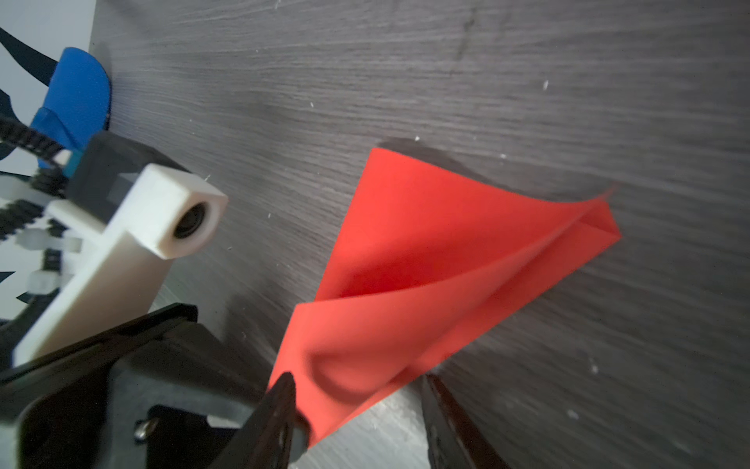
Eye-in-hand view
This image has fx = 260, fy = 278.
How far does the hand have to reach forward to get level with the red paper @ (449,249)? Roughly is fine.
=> 21mm
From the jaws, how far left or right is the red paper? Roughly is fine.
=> right 34mm
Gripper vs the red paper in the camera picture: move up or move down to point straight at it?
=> up
